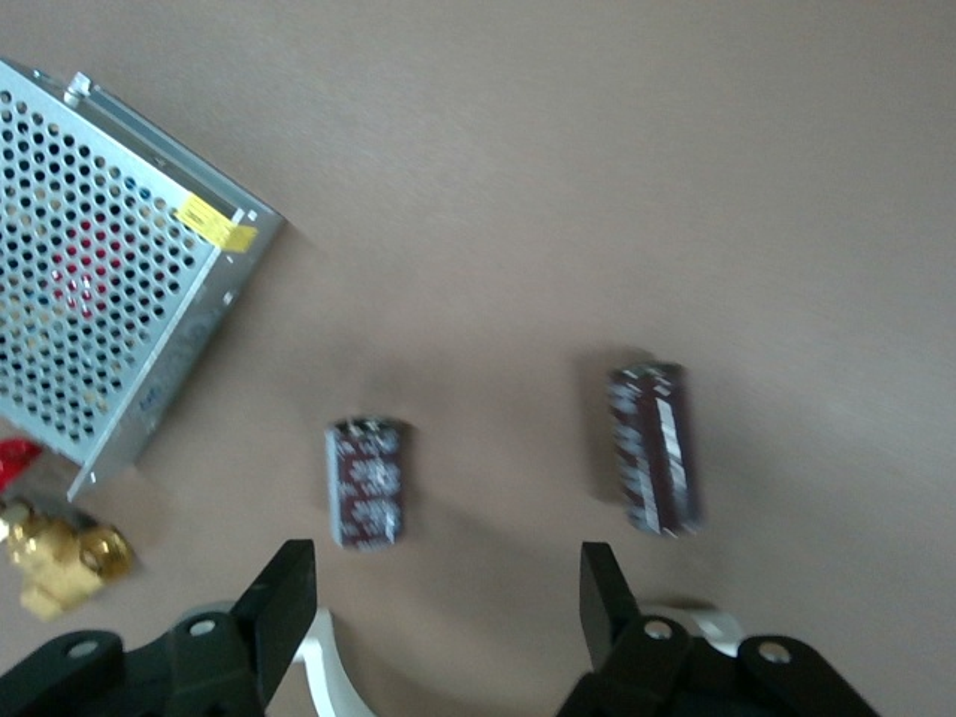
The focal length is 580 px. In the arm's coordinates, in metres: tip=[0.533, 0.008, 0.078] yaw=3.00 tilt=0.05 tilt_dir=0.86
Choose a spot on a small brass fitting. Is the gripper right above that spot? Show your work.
Small brass fitting: at (59, 556)
Spot straight below the gripper: (464, 484)
Offset right in the picture: about -0.168 m
Offset up in the picture: about -0.025 m
Picture right, in the arm's axes = (cos(yaw), sin(yaw)) = (cos(3.00), sin(3.00)) = (-0.990, 0.141)
Picture up, in the arm's axes = (-sin(yaw), cos(yaw)) = (-0.141, -0.990)
Move = offset right * picture right + offset up * picture up = -0.168 * (-0.990, 0.141) + (-0.025) * (-0.141, -0.990) = (0.170, 0.001) m
Goal = tip + move = (0.533, 0.008) + (0.170, 0.001) = (0.703, 0.009) m
Distance to move = sqrt(0.170^2 + 0.001^2) = 0.170 m
Lined up (within 0.02 m)? 0.170 >= 0.02, so no
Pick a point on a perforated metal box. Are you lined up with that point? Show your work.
Perforated metal box: at (105, 320)
Spot straight below the gripper: (464, 484)
Offset right in the picture: about -0.130 m
Offset up in the picture: about 0.073 m
Picture right, in the arm's axes = (cos(yaw), sin(yaw)) = (cos(3.00), sin(3.00)) = (-0.990, 0.141)
Picture up, in the arm's axes = (-sin(yaw), cos(yaw)) = (-0.141, -0.990)
Move = offset right * picture right + offset up * picture up = -0.130 * (-0.990, 0.141) + 0.073 * (-0.141, -0.990) = (0.118, -0.091) m
Goal = tip + move = (0.533, 0.008) + (0.118, -0.091) = (0.651, -0.083) m
Distance to move = sqrt(0.118^2 + (-0.091)^2) = 0.149 m
Lined up (within 0.02 m)? 0.149 >= 0.02, so no
